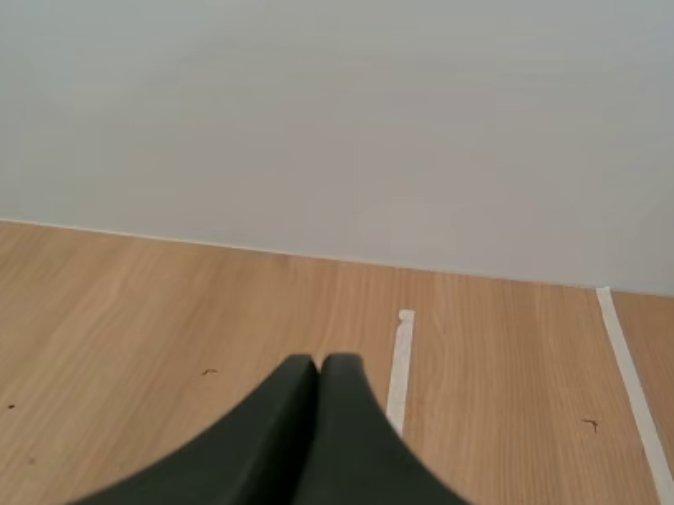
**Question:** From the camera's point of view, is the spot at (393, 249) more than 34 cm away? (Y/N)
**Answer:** Y

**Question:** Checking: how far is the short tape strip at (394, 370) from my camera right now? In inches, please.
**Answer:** 17.8 in

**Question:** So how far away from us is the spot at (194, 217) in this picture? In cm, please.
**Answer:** 56.5 cm

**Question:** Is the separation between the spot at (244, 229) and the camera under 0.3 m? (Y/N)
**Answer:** N

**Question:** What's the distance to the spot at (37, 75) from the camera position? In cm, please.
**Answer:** 51.3 cm

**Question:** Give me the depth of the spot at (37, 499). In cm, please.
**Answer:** 36.7 cm

